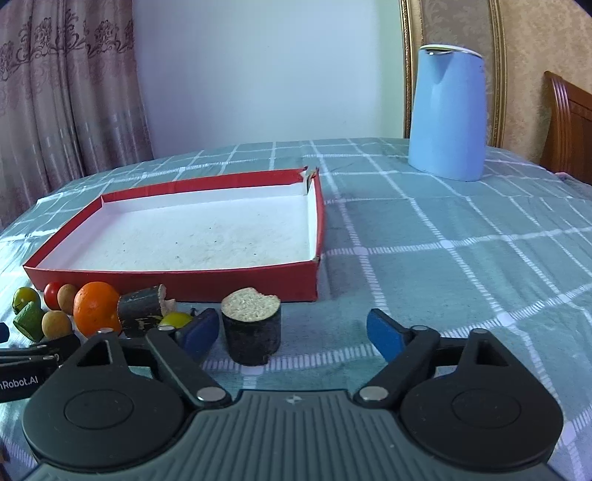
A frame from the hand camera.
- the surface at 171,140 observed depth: 121.7 cm
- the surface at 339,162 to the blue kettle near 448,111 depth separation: 11.4 cm
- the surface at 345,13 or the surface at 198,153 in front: The surface at 198,153
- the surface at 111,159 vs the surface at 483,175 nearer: The surface at 483,175
